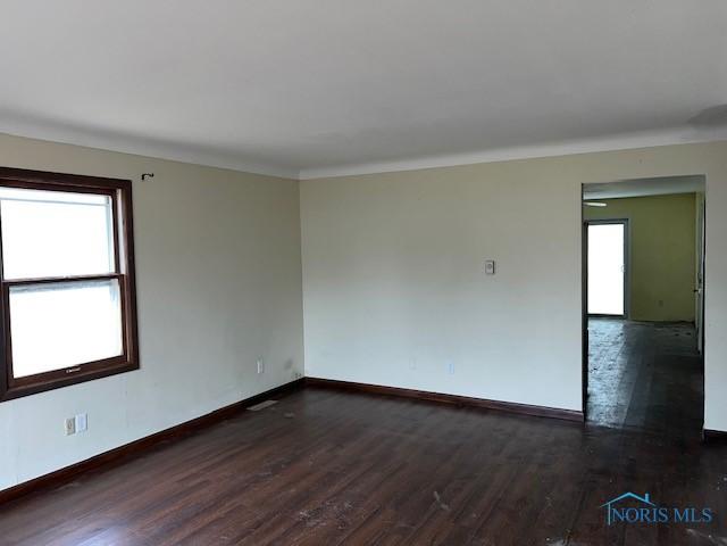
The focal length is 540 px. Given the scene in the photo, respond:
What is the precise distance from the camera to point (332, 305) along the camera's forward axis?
5898 mm

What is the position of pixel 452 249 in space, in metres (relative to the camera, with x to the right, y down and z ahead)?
(0.86, -0.23, 5.19)

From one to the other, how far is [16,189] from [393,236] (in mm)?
3277

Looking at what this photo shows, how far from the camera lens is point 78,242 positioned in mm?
3836

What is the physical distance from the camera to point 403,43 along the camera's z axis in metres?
2.19

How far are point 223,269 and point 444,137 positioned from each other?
233 cm

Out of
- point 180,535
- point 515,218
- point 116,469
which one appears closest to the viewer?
point 180,535

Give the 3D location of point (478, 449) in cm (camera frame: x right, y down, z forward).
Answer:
(87, 133, 404)

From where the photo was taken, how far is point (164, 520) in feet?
10.1

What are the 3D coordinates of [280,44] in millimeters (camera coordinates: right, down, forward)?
(-342, -932, 2191)

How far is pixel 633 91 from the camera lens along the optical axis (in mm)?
2949

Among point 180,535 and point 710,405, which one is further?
point 710,405

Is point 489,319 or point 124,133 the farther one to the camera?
point 489,319

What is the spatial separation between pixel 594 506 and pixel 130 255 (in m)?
3.60

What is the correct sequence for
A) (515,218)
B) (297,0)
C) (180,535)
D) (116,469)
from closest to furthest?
1. (297,0)
2. (180,535)
3. (116,469)
4. (515,218)

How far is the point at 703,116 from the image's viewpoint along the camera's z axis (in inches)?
142

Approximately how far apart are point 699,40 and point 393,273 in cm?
363

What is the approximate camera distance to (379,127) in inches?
149

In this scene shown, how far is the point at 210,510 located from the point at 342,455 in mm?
1106

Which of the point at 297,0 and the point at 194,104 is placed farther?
the point at 194,104

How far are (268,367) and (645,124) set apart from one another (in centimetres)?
401

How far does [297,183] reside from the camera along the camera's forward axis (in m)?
5.95

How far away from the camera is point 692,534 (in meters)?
2.80
